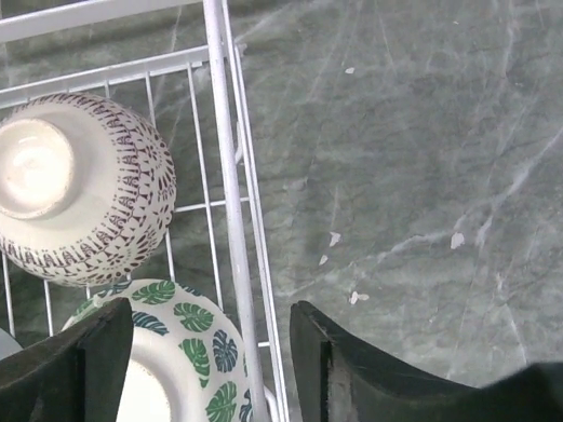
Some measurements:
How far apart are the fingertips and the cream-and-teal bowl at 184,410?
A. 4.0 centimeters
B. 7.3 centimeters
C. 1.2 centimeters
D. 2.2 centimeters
B. 7.3 centimeters
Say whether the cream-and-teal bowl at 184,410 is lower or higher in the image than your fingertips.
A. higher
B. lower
B. lower
